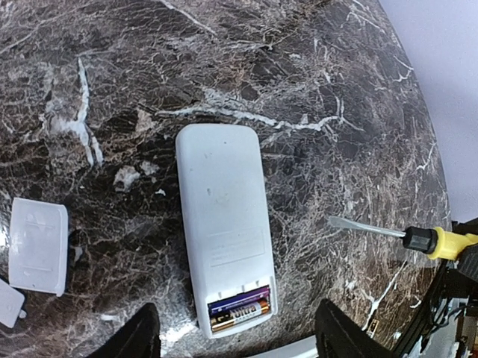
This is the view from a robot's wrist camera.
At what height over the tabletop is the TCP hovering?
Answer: 6.3 centimetres
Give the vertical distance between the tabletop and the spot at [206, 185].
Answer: 1.9 centimetres
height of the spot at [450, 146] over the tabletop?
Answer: 2.5 centimetres
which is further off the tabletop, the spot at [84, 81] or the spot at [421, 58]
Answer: The spot at [421, 58]
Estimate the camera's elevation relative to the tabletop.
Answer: 14.9 centimetres
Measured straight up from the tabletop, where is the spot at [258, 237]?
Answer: 1.8 centimetres
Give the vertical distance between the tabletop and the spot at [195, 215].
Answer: 1.7 centimetres
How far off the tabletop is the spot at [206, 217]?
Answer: 1.8 centimetres
